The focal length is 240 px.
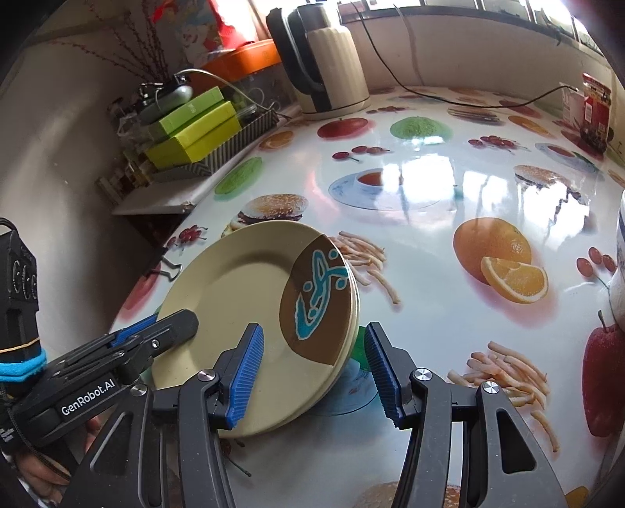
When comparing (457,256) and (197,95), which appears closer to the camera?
(457,256)

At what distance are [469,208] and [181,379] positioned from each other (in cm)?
24.8

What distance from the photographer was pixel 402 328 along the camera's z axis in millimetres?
129

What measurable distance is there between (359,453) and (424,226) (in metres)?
0.158

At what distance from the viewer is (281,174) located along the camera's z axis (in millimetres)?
290

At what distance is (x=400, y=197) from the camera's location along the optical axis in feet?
0.641

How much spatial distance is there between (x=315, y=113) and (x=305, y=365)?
0.432m

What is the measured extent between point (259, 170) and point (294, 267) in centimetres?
22.7

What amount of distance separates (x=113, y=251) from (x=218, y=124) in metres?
0.781

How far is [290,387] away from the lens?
107mm

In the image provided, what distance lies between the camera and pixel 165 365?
130mm

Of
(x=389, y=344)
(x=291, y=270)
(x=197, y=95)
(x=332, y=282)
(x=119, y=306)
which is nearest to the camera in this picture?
(x=389, y=344)

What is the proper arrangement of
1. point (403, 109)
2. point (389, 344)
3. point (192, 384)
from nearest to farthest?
point (192, 384) < point (389, 344) < point (403, 109)

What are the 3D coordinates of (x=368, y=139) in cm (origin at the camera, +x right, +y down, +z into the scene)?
(7.4, -16.7, 28.2)

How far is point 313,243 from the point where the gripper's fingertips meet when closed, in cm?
5.2

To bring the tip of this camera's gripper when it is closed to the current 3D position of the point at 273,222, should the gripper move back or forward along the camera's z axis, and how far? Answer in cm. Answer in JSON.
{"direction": "forward", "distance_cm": 3.6}

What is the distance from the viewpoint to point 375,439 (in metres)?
0.096

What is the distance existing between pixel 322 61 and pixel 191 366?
1.481 feet

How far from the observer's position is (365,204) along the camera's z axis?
0.204 metres

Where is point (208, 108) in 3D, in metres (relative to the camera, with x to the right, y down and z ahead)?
(-0.218, -0.330, 0.391)

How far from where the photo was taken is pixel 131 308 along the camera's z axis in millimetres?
234

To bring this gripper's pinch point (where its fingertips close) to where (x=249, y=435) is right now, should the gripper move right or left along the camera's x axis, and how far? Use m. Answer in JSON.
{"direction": "left", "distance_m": 0.031}

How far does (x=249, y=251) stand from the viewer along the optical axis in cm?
17.1

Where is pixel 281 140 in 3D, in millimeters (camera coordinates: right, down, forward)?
(-52, -214, 371)

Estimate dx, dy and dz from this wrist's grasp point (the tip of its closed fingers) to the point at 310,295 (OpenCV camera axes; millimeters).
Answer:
(-2, -20, 1)

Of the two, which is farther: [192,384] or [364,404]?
[364,404]

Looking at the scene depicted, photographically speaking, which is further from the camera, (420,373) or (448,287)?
(448,287)
